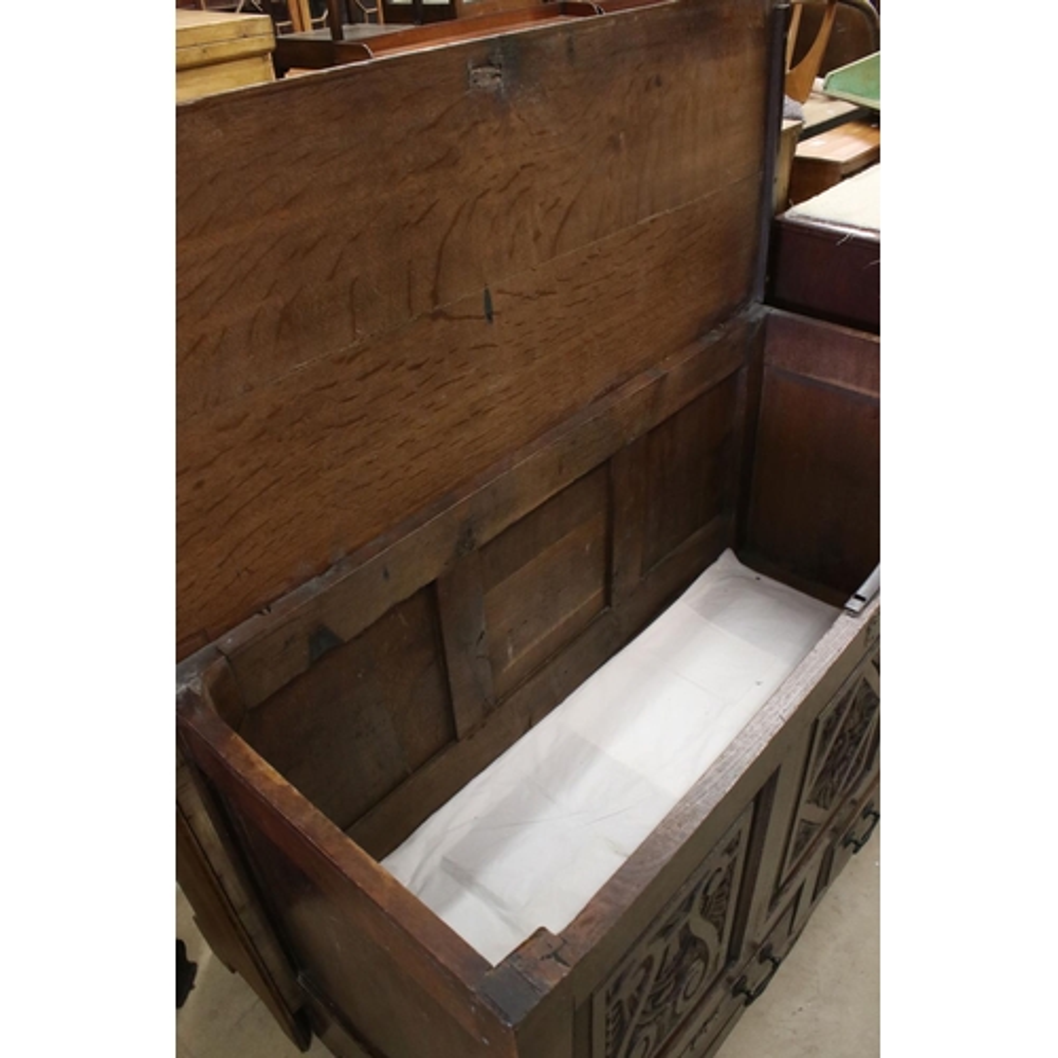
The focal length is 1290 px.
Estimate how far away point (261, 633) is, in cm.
149.6
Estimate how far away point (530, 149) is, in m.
1.534
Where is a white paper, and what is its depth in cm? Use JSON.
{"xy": [608, 762], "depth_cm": 194.3}
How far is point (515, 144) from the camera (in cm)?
151.4
